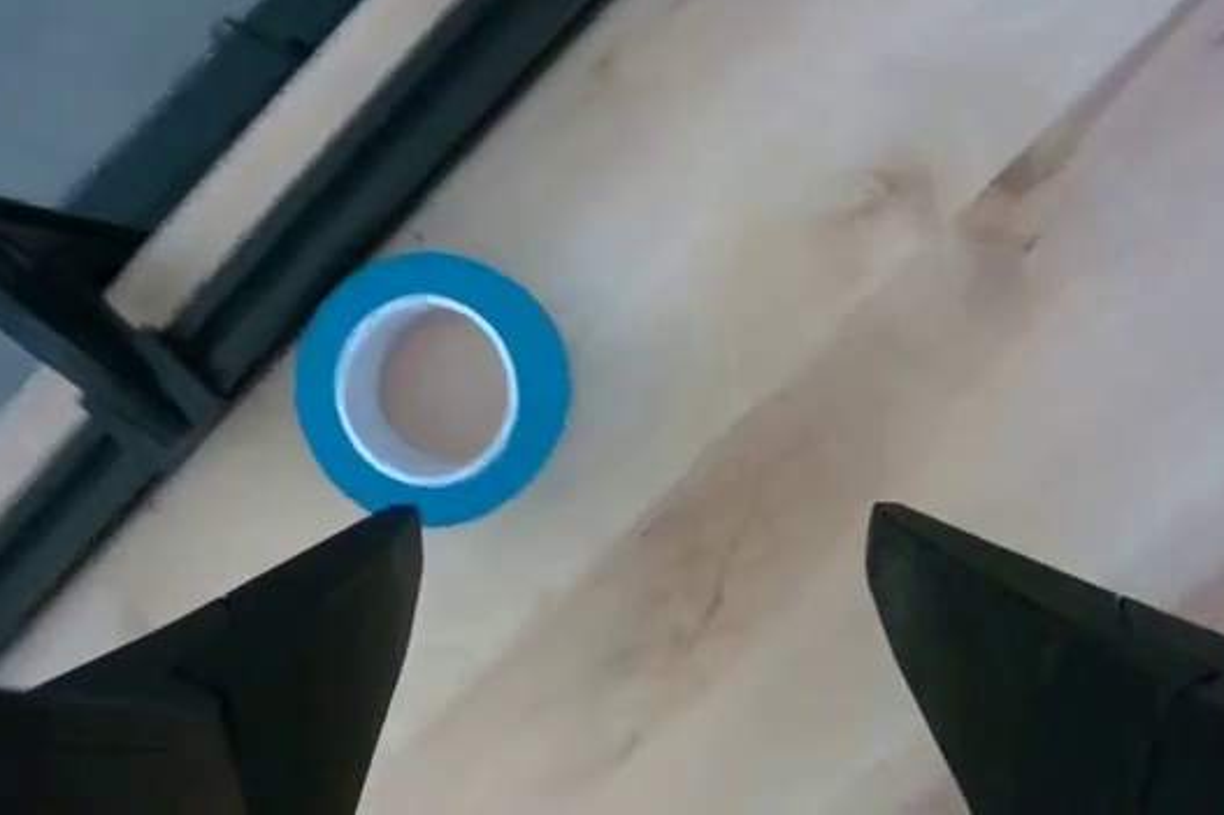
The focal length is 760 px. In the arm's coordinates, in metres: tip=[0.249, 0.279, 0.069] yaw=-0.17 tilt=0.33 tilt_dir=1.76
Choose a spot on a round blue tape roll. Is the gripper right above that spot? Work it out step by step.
Round blue tape roll: at (419, 282)
Where the gripper would land: (660, 470)
Error right in the image ≈ -0.051 m
Error up in the image ≈ 0.043 m
Image right, in the arm's axes = (cos(yaw), sin(yaw)) = (cos(-0.17), sin(-0.17)) = (0.986, -0.169)
Image up, in the arm's axes = (-sin(yaw), cos(yaw)) = (0.169, 0.986)
Move = error right * image right + error up * image up = -0.051 * (0.986, -0.169) + 0.043 * (0.169, 0.986) = (-0.043, 0.051) m
New position = tip + move = (0.249, 0.279) + (-0.043, 0.051) = (0.206, 0.330) m
Length of the move = sqrt((-0.043)^2 + 0.051^2) = 0.067 m
Lined up (within 0.02 m)? 0.067 >= 0.02, so no
